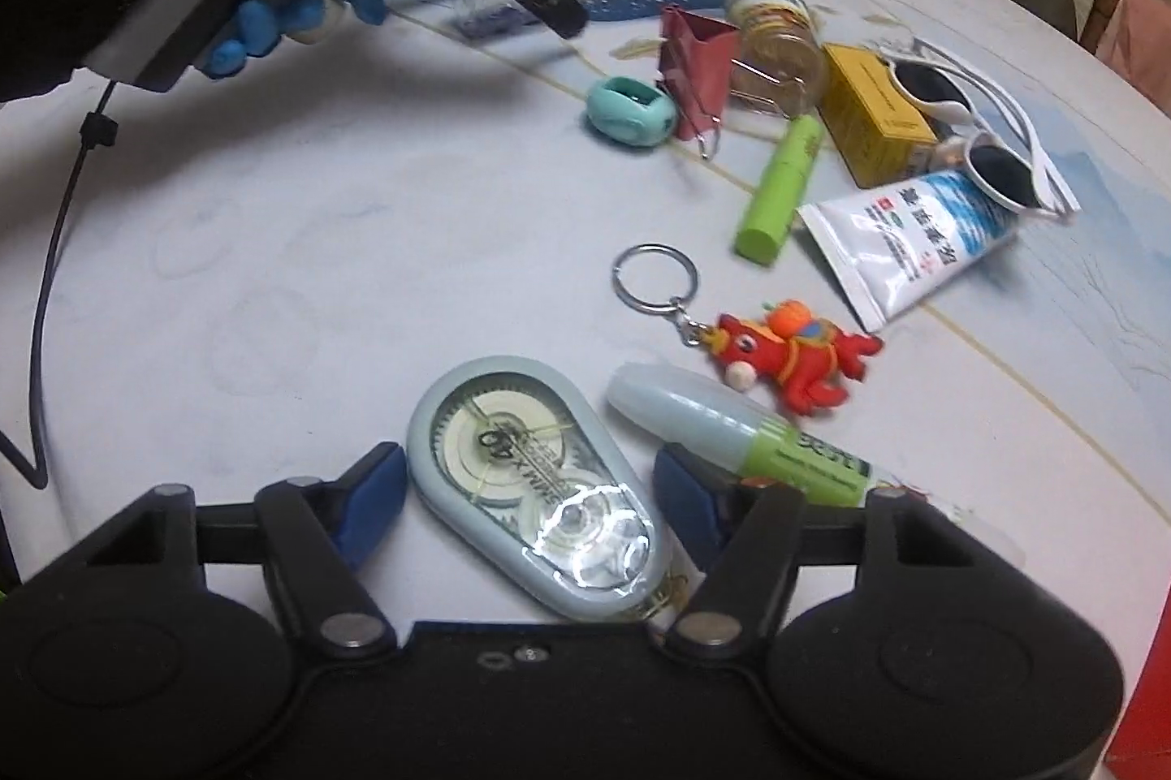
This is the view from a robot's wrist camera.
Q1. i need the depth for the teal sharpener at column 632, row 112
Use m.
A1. 0.238m

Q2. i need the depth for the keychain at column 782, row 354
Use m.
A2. 0.179m

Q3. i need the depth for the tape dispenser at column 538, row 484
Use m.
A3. 0.156m

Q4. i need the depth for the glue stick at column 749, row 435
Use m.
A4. 0.156m

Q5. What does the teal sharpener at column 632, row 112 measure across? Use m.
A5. 0.041m

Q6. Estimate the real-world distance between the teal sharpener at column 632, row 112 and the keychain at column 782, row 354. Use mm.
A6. 118mm

